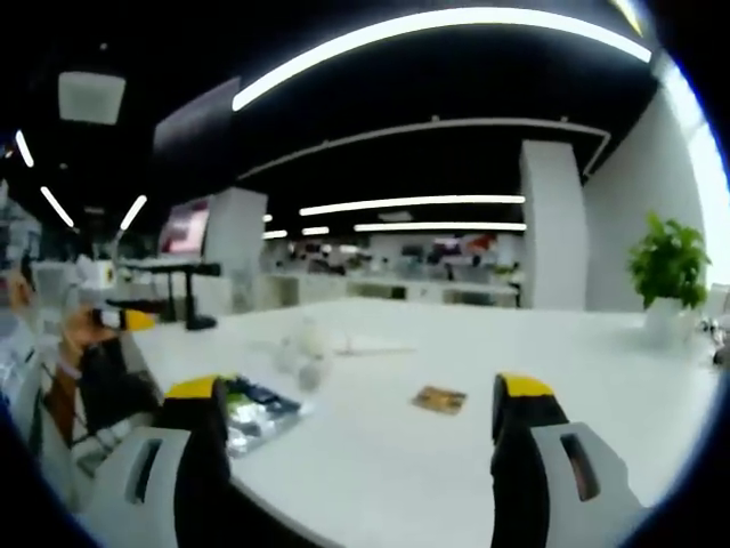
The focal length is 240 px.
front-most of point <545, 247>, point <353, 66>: Point <353, 66>
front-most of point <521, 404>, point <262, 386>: Point <521, 404>
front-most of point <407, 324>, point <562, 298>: Point <407, 324>
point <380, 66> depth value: 174 cm
